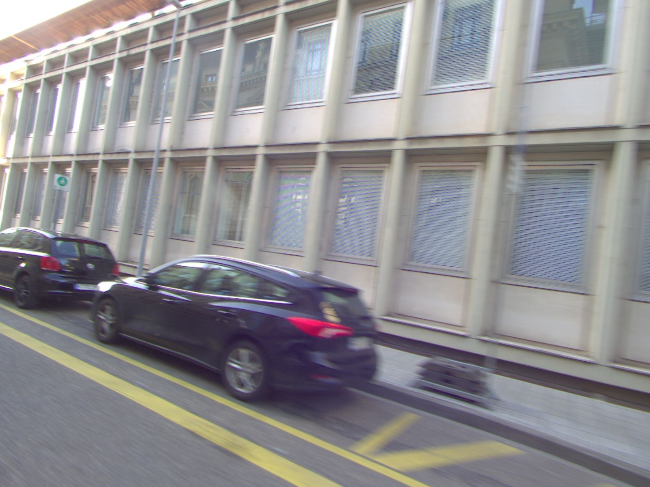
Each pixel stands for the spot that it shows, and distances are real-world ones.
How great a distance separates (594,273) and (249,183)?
8.30 metres

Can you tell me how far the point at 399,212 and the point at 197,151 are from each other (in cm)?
666

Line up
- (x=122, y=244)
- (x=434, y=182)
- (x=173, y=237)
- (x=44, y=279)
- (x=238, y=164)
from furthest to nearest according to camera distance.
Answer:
(x=122, y=244) → (x=173, y=237) → (x=238, y=164) → (x=434, y=182) → (x=44, y=279)

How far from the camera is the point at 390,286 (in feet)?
28.1

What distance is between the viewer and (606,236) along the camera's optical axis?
22.3ft

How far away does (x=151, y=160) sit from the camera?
43.7 ft

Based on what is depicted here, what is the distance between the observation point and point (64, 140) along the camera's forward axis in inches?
672

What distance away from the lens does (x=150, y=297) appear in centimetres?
522

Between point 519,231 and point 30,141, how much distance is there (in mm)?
21097

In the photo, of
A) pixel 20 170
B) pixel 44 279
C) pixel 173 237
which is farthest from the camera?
pixel 20 170

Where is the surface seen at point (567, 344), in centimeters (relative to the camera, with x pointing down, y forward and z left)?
(168, 691, -417)

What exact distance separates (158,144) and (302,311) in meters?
10.4

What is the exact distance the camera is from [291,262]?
10103 millimetres

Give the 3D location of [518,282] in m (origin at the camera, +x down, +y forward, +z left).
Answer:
(0.69, 7.42, -3.57)

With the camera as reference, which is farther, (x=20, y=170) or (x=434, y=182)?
(x=20, y=170)

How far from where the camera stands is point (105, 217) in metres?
14.8

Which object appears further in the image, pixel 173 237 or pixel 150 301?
pixel 173 237

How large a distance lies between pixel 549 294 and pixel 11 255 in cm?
994

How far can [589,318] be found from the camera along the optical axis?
22.4ft

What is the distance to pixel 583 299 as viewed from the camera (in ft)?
22.6

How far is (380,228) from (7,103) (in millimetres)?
21525

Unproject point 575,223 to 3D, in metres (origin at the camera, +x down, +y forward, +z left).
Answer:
(-0.33, 7.13, -4.42)

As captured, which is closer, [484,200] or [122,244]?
[484,200]
